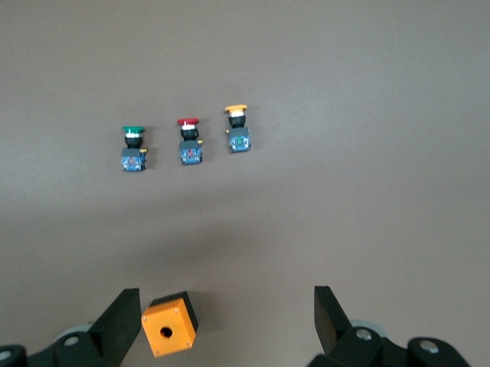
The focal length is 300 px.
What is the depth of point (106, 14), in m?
0.514
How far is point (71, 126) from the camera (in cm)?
54.0
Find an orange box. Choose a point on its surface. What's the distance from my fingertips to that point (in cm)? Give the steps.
Where the fingertips would meet: at (227, 292), depth: about 16.4 cm
Orange box: at (169, 321), depth: about 51.3 cm
Forward = object depth - fingertip depth = 51.3 - 16.4 = 34.9 cm
Right of the fingertips: about -12.4 cm
Down from the fingertips: about 17.9 cm
Total distance = sqrt(forward^2 + right^2 + down^2) = sqrt(34.9^2 + (-12.4)^2 + 17.9^2) = 41.1 cm
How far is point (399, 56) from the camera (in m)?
0.507
